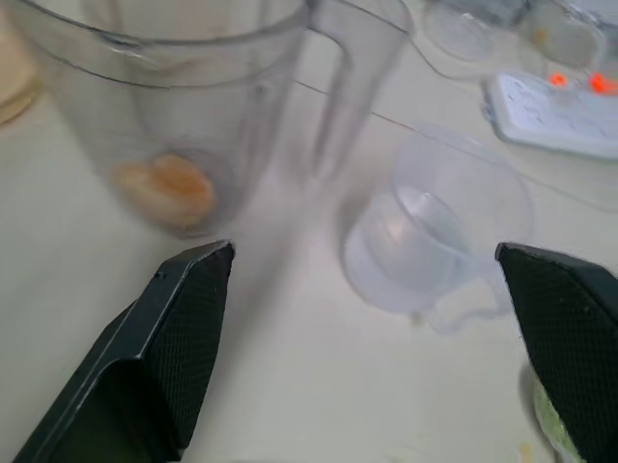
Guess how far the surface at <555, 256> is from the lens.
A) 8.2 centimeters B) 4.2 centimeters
A
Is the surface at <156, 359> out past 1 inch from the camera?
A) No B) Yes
B
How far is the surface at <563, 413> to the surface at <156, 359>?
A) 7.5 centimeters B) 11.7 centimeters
A
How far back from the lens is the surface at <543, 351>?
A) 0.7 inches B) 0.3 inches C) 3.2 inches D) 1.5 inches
C
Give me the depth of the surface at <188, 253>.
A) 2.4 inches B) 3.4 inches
B
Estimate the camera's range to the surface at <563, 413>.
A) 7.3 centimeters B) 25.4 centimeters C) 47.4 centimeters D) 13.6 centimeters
A
